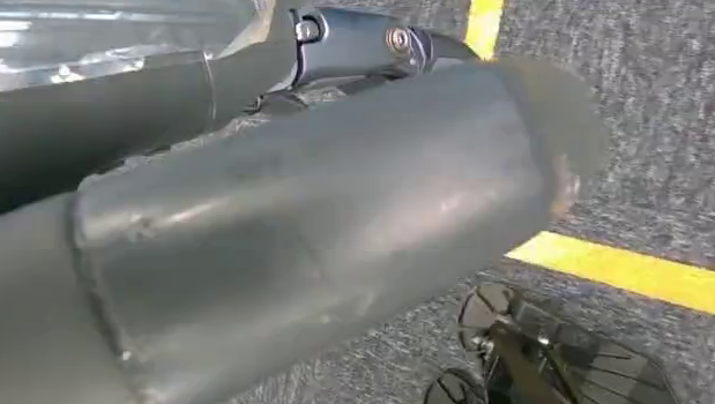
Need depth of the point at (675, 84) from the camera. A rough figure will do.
It's 33 cm away.
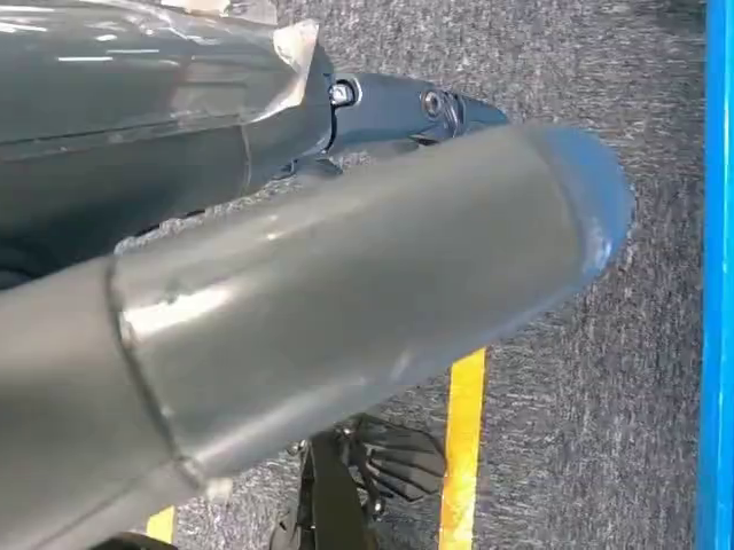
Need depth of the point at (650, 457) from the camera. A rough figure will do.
It's 42 cm away.
